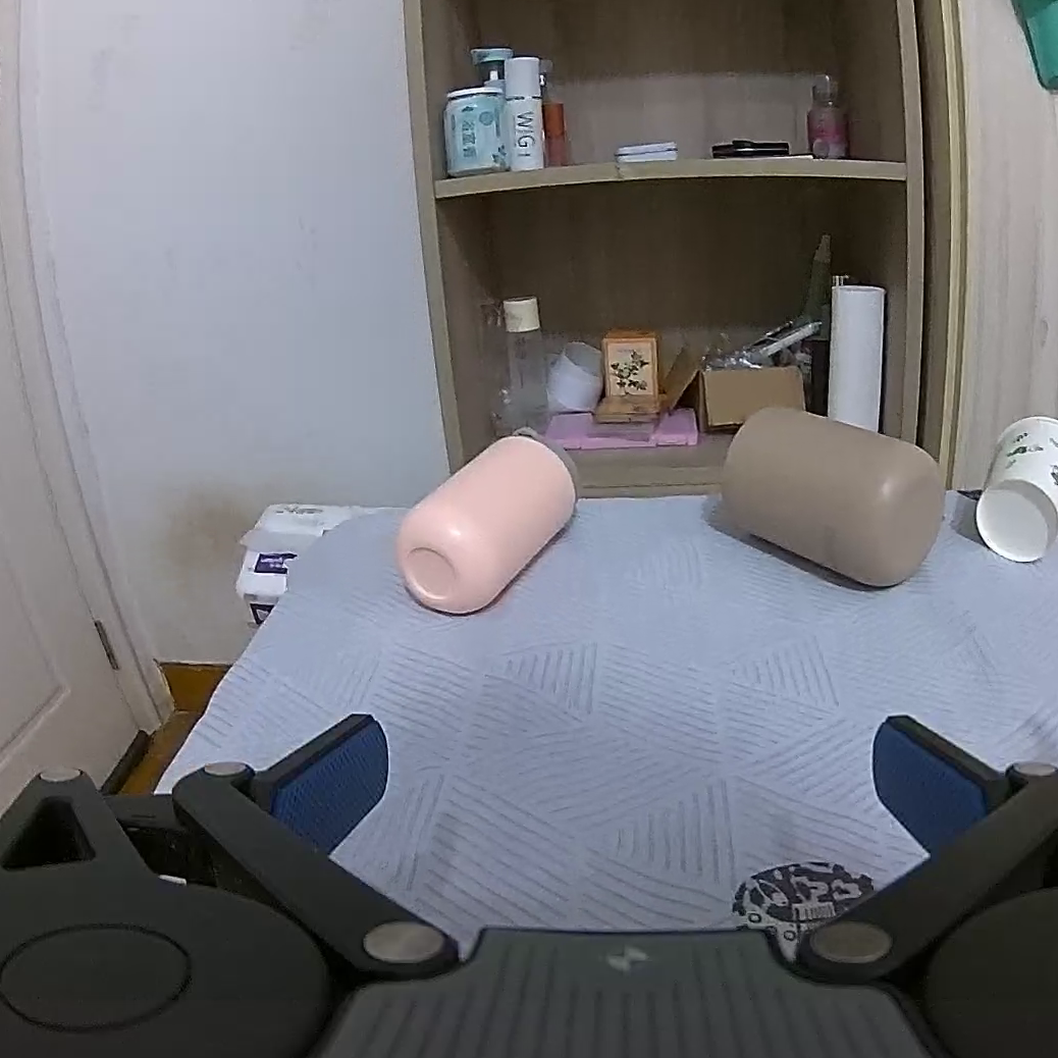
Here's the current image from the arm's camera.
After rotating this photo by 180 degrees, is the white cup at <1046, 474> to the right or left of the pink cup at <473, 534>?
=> Left
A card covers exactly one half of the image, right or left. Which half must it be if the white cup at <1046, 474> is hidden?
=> Right
